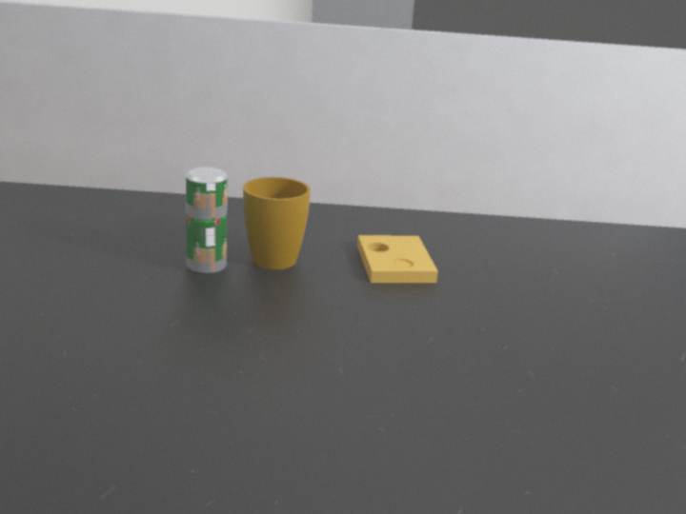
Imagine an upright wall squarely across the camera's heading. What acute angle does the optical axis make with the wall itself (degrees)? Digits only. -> 66
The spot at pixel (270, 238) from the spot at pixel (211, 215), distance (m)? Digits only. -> 0.09
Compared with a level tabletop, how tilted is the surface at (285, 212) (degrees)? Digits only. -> 86
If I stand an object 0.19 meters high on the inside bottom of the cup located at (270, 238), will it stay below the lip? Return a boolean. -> false
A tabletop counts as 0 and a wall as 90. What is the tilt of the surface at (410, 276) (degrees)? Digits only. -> 89
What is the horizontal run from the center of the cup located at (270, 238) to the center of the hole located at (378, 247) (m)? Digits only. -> 0.15
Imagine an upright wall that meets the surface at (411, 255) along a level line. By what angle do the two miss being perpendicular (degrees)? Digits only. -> 1
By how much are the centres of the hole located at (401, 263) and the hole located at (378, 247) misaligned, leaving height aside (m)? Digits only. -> 0.06
